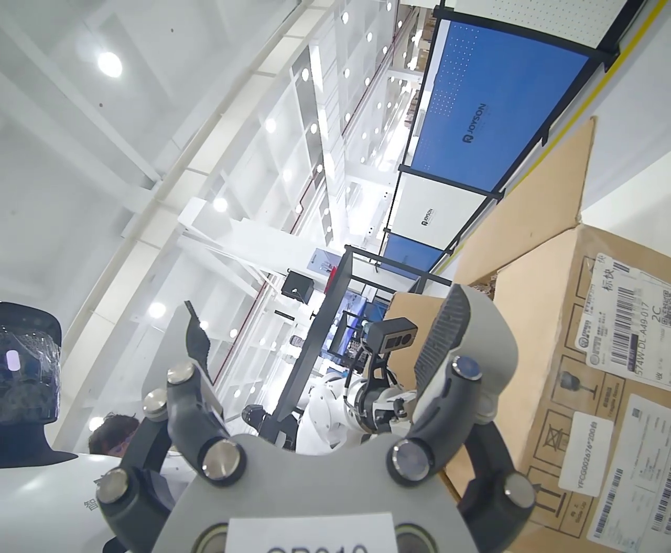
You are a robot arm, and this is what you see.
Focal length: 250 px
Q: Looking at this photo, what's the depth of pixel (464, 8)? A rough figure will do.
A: 1.48 m
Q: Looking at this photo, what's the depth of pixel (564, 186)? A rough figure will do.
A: 0.22 m
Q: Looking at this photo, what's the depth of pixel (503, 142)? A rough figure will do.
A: 2.14 m
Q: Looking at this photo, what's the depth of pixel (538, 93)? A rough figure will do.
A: 1.72 m
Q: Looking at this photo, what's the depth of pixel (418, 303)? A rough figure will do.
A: 0.53 m
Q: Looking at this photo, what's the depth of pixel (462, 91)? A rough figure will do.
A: 1.92 m
